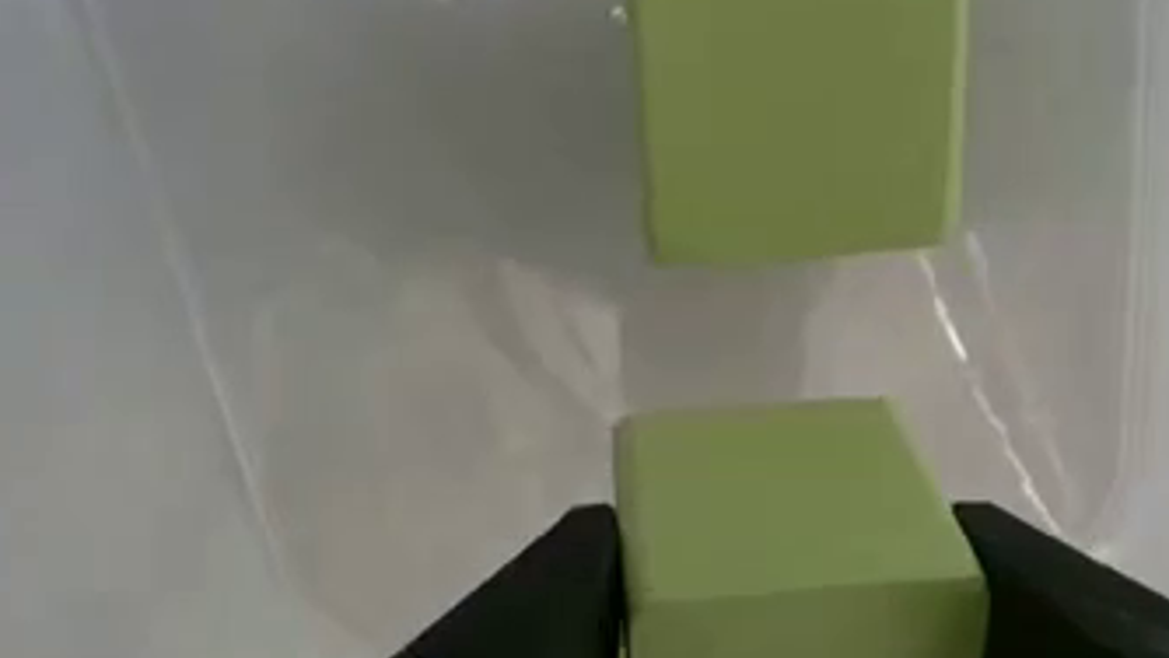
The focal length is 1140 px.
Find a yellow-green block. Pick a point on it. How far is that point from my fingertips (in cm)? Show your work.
Where the fingertips would meet: at (815, 570), depth ≈ 10.9 cm
Yellow-green block: at (806, 603), depth ≈ 9.1 cm
Forward = object depth - fingertip depth = 9.1 - 10.9 = -1.8 cm
Right of the fingertips ≈ -0.2 cm
Down from the fingertips ≈ 0.0 cm
Distance = sqrt(forward^2 + right^2 + down^2) = sqrt((-1.8)^2 + (-0.2)^2 + 0.0^2) = 1.8 cm
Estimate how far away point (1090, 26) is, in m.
0.138
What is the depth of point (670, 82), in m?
0.106
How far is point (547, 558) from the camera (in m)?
0.093
